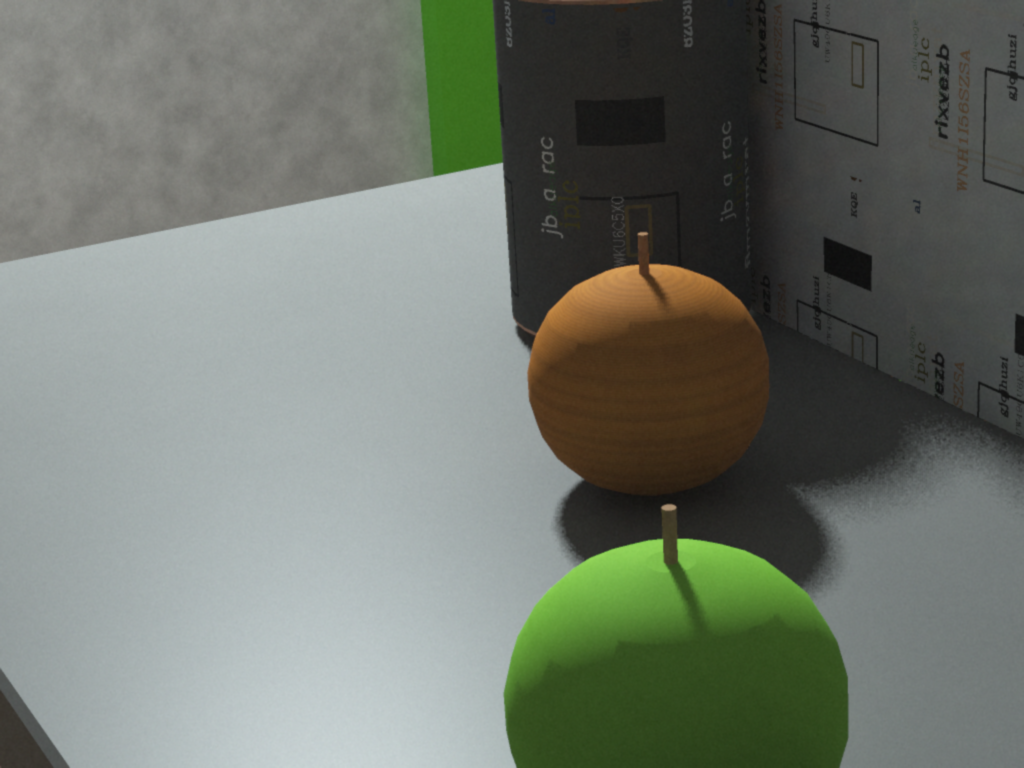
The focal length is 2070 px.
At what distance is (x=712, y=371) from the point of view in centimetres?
48.9

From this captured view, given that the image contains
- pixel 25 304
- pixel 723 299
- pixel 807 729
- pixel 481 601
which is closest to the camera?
pixel 807 729

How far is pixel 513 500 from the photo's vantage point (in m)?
0.52

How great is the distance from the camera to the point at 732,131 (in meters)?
0.60

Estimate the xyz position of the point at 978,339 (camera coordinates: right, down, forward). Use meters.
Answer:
(0.122, -0.012, 0.544)

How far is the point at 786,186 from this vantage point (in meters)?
0.61

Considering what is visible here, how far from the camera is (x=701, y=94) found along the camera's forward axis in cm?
58.7

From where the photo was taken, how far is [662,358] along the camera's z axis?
19.16 inches

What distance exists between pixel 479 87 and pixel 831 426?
3.00 metres

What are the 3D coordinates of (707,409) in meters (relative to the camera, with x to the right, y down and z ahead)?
(0.046, 0.006, 0.490)

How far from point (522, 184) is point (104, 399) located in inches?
5.41

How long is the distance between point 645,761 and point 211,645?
5.87 inches

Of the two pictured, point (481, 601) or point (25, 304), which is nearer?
point (481, 601)

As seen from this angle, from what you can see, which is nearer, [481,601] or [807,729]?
[807,729]

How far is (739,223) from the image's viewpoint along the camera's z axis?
2.013ft

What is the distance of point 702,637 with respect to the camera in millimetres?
340

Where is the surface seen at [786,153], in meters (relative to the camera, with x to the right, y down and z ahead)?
(0.080, -0.067, 0.606)

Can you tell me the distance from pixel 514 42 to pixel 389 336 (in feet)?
0.34

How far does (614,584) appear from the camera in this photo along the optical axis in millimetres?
352

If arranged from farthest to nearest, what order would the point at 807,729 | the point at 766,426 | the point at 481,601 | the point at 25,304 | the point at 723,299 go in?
the point at 25,304
the point at 766,426
the point at 723,299
the point at 481,601
the point at 807,729

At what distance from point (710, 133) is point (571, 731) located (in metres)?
0.29

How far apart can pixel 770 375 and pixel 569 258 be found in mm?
68

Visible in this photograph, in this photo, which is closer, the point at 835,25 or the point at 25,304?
the point at 835,25
